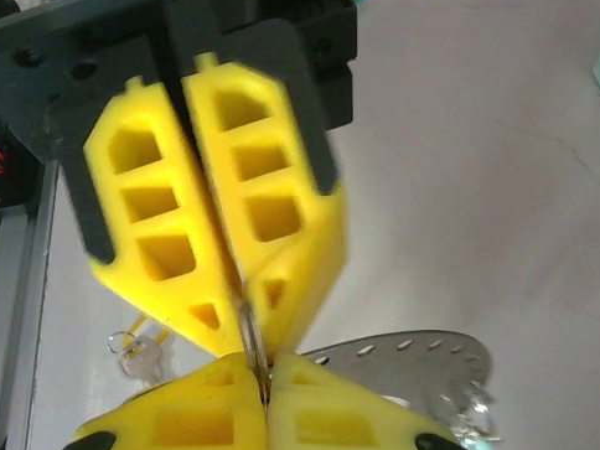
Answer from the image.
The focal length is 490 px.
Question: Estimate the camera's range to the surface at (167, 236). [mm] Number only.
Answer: 98

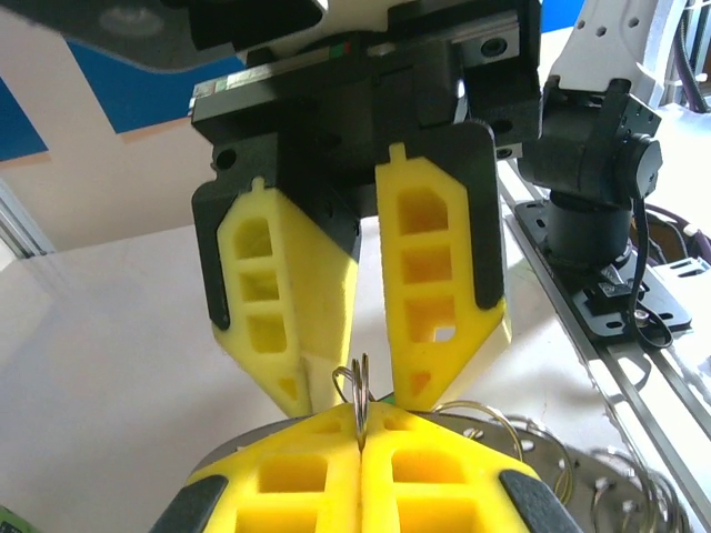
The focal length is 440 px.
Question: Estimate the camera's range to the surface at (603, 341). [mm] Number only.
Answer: 313

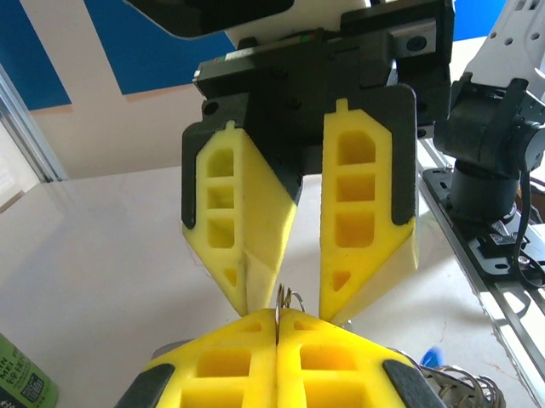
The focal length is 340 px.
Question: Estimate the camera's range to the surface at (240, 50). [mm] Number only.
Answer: 126

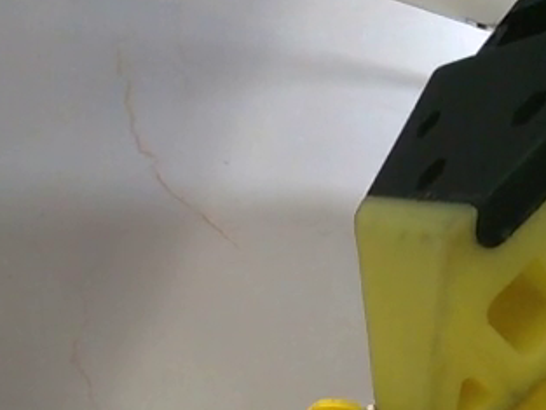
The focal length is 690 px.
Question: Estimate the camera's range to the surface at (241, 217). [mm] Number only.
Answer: 384

